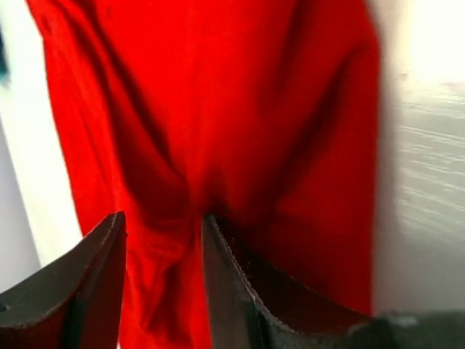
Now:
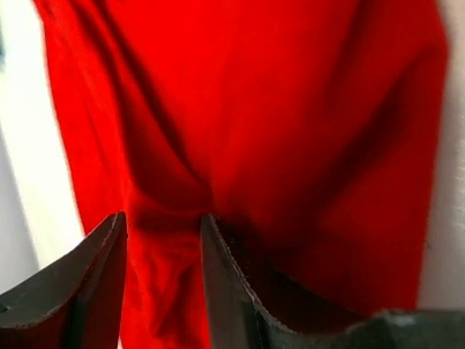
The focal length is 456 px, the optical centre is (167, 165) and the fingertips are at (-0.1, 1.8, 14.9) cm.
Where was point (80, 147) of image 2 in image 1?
[78, 154]
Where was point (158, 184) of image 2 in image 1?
[145, 184]
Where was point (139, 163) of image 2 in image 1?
[128, 165]
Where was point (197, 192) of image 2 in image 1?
[179, 189]
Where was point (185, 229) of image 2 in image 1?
[168, 226]
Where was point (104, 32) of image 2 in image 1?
[96, 45]
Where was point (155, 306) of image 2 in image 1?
[143, 302]
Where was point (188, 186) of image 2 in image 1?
[171, 184]
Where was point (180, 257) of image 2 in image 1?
[164, 253]
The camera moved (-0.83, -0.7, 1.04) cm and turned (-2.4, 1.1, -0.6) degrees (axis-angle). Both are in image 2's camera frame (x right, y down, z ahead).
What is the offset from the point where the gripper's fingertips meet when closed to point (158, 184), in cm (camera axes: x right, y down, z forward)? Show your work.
Same point in image 1: (145, 184)
Lens distortion: small
Corrected for the turn = (145, 184) rotated by (2.4, -1.1, 0.6) degrees = (136, 165)
Shift in x = 136 - 158 = -22 px
Pixels from centre = 136 - 167 = -31 px
Depth = (focal length * move right - pixels from centre * move ahead) / shift = (456 * (-0.83) - (-31) * 1.04) / (-22) = (-378.48 - (-32.24)) / (-22) = -346.24 / (-22) = 15.7 cm
Right of the camera = (x - centre x) * depth / focal length = (158 - 167) * 15.7 / 456 = -0.3 cm
Down from the camera = (y - centre y) * depth / focal length = (184 - 165) * 15.7 / 456 = 0.7 cm
From the fingertips = (right, down, depth) - fingertips = (-0.3, 0.7, 15.7) - (-0.1, 1.8, 14.9) = (-0.2, -1.1, 0.8) cm
Is that point where the fingertips would close? maybe
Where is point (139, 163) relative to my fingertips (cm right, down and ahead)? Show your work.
Same point in image 1: (128, 165)
Lens distortion: small
Corrected for the turn = (128, 165) rotated by (2.4, -1.1, 0.6) degrees = (119, 145)
Shift in x = 119 - 139 = -20 px
Pixels from centre = 119 - 167 = -48 px
Depth = (focal length * move right - pixels from centre * move ahead) / shift = (456 * (-0.83) - (-48) * 1.04) / (-20) = (-378.48 - (-49.92)) / (-20) = -328.56 / (-20) = 16.4 cm
Right of the camera = (x - centre x) * depth / focal length = (139 - 167) * 16.4 / 456 = -1.0 cm
Down from the camera = (y - centre y) * depth / focal length = (163 - 165) * 16.4 / 456 = -0.1 cm
From the fingertips = (right, down, depth) - fingertips = (-1.0, -0.1, 16.4) - (-0.1, 1.8, 14.9) = (-0.9, -1.9, 1.5) cm
Is that point where the fingertips would close? no
